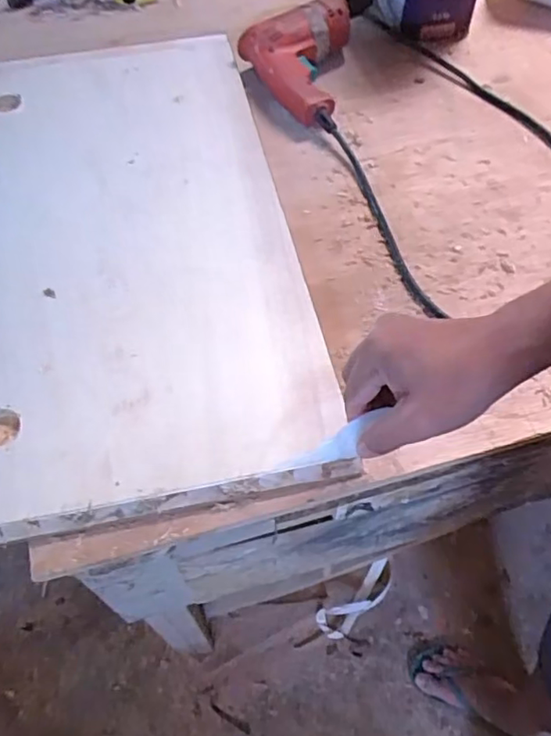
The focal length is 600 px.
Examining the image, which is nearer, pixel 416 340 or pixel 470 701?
pixel 416 340

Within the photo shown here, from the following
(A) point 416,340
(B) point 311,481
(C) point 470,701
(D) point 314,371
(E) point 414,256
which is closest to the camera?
(A) point 416,340

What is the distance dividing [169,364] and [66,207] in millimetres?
256

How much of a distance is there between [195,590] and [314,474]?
0.312 meters

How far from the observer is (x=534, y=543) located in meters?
1.323

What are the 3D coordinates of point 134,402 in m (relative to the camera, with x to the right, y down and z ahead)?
(-0.126, 0.031, 0.534)

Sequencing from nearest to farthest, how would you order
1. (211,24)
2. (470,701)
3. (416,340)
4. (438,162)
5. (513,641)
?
1. (416,340)
2. (438,162)
3. (211,24)
4. (470,701)
5. (513,641)

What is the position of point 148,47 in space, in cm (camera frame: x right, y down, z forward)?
(-18.0, -45.1, 88.2)

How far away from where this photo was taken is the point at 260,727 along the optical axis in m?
1.108

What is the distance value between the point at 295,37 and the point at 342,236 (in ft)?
1.007

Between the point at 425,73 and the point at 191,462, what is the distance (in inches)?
25.11

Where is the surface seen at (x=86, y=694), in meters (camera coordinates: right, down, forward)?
(-0.371, 0.641, 1.136)

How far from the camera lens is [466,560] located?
4.310 ft

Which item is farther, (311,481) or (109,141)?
(109,141)

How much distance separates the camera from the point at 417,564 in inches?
51.32

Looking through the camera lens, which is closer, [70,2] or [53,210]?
[53,210]

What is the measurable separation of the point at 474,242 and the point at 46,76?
61.7 centimetres

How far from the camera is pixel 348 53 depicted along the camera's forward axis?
2.851 ft

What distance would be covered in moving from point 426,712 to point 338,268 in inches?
36.53

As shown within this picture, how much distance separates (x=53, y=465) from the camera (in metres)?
0.495

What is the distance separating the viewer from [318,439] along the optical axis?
19.72 inches

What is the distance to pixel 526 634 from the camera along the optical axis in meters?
1.211

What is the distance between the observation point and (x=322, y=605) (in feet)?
3.924
